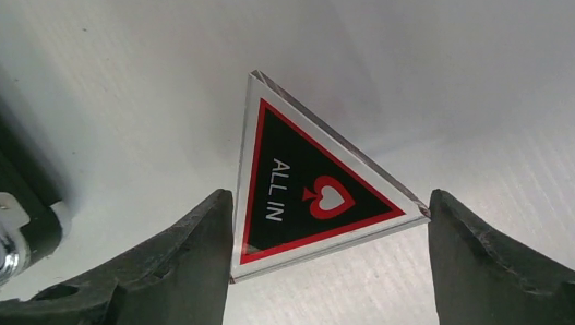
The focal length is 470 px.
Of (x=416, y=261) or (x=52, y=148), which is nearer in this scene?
(x=416, y=261)

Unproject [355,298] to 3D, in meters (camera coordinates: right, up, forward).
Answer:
(0.028, -0.056, 0.193)

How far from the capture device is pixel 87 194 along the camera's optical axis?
0.675 feet

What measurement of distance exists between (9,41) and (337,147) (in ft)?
0.459

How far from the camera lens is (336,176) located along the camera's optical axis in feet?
0.467

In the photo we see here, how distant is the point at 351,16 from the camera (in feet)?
0.531

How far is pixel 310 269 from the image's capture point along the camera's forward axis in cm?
19.3

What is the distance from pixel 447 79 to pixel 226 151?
0.088 metres

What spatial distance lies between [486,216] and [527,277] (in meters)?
0.099

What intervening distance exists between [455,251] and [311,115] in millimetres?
62

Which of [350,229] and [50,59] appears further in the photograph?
[50,59]

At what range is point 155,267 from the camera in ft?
0.290

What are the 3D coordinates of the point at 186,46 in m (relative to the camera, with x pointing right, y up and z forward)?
(-0.037, 0.043, 0.178)

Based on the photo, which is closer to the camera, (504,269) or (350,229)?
(504,269)

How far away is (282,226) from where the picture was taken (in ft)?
0.474

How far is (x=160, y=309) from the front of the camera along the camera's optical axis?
84 mm

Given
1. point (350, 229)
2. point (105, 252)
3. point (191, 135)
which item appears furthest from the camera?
point (105, 252)

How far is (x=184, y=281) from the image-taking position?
9.7cm

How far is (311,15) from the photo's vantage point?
0.541 feet

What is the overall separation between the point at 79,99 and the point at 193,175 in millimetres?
54

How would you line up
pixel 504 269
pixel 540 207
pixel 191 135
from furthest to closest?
pixel 191 135 > pixel 540 207 > pixel 504 269

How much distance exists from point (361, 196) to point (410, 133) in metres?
0.040

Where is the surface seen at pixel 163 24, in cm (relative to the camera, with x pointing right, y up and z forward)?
(-4.5, 5.1, 17.8)
